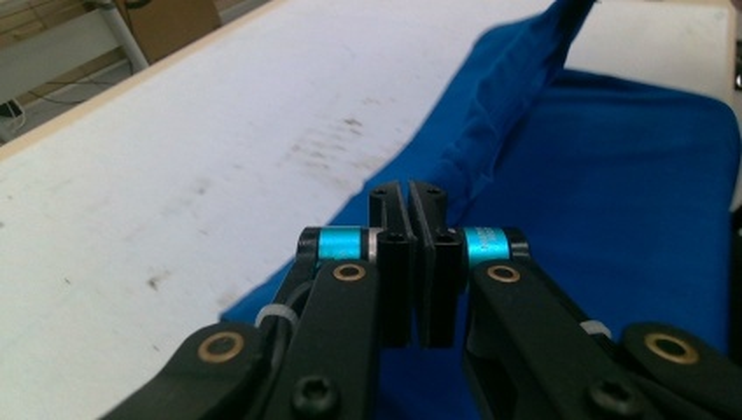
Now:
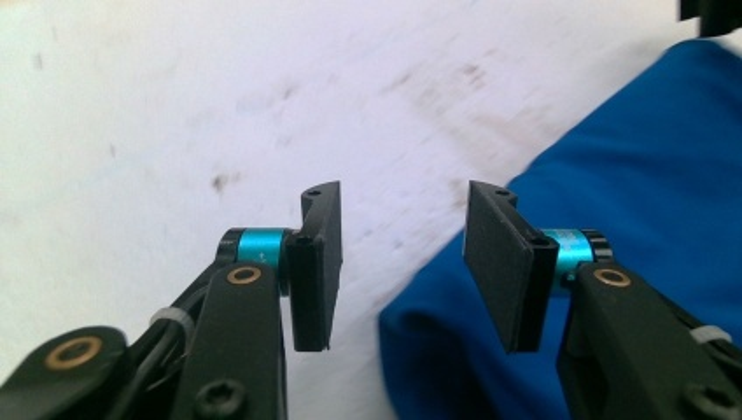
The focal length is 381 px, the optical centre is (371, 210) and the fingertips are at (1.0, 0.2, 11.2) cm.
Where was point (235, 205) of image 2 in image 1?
[168, 297]
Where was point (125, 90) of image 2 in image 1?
[71, 227]
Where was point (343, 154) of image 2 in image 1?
[253, 228]
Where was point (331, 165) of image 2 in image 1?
[243, 240]
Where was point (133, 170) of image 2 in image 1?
[86, 292]
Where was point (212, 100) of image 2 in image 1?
[142, 215]
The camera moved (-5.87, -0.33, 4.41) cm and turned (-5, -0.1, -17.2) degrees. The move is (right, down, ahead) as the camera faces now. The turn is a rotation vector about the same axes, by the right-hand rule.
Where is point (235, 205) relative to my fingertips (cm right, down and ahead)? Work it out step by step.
Same point in image 1: (168, 297)
Lens distortion: small
With the camera's turn undone = (168, 297) rotated by (5, 0.1, 17.2) degrees = (159, 200)
Parallax in x = 159 - 235 = -76 px
Pixels from centre = 159 - 371 = -212 px
Depth = (focal length * move right - pixels from centre * move ahead) / parallax = (381 * (-5.87) - (-212) * 4.41) / (-76) = (-2236.47 - (-934.92)) / (-76) = -1301.55 / (-76) = 17.1 cm
Right of the camera = (x - centre x) * depth / focal length = (235 - 371) * 17.1 / 381 = -6.1 cm
Down from the camera = (y - centre y) * depth / focal length = (205 - 210) * 17.1 / 381 = -0.2 cm
Offset = (right, down, depth) - fingertips = (-6.1, -0.2, 17.1) - (1.0, 0.2, 11.2) = (-7.1, -0.4, 5.9) cm
Between the fingers? no
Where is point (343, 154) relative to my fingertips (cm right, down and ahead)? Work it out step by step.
Same point in image 1: (253, 228)
Lens distortion: small
With the camera's turn undone = (253, 228) rotated by (5, 0.1, 17.2) degrees = (258, 159)
Parallax in x = 258 - 343 = -85 px
Pixels from centre = 258 - 371 = -113 px
Depth = (focal length * move right - pixels from centre * move ahead) / parallax = (381 * (-5.87) - (-113) * 4.41) / (-85) = (-2236.47 - (-498.33)) / (-85) = -1738.14 / (-85) = 20.4 cm
Right of the camera = (x - centre x) * depth / focal length = (343 - 371) * 20.4 / 381 = -1.5 cm
Down from the camera = (y - centre y) * depth / focal length = (154 - 210) * 20.4 / 381 = -3.0 cm
Offset = (right, down, depth) - fingertips = (-1.5, -3.0, 20.4) - (1.0, 0.2, 11.2) = (-2.5, -3.2, 9.2) cm
Between the fingers? no
